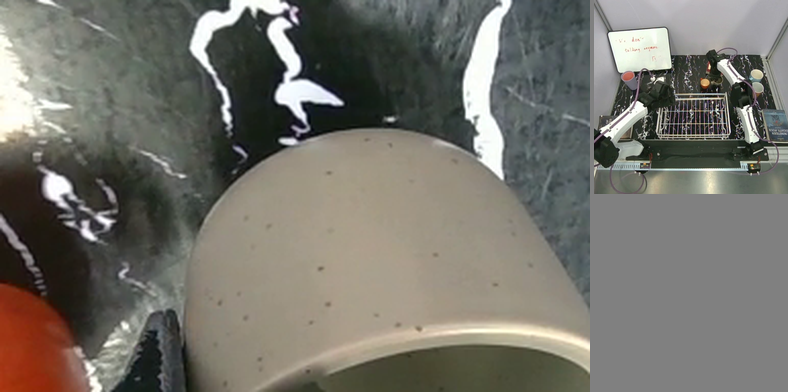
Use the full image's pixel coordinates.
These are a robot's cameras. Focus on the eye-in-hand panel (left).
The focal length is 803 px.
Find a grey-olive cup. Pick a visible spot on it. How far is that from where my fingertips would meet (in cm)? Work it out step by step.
Where the fingertips would meet: at (227, 339), depth ≈ 14.9 cm
Grey-olive cup: at (392, 299), depth ≈ 9.9 cm
Ahead = object depth - fingertip depth = 9.9 - 14.9 = -5.0 cm
Right of the fingertips ≈ 2.1 cm
Down from the fingertips ≈ -1.1 cm
Straight-line distance = sqrt(ahead^2 + right^2 + down^2) = sqrt((-5.0)^2 + 2.1^2 + (-1.1)^2) = 5.5 cm
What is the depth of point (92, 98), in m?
0.165
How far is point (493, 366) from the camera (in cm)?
14.6
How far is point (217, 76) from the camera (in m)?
0.163
